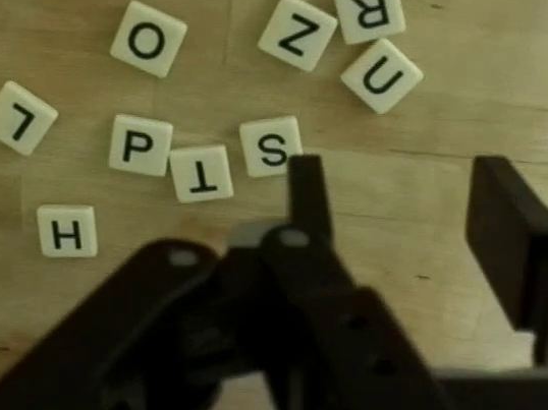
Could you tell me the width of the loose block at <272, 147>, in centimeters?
1.9 cm

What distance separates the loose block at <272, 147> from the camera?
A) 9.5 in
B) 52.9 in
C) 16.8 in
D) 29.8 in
A)

